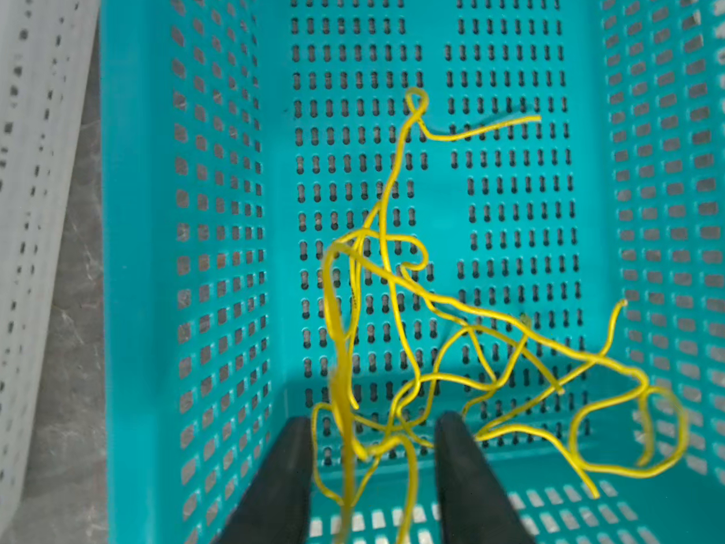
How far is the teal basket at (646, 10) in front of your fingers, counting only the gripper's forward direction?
16.1 centimeters
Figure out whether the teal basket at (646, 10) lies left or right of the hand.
right
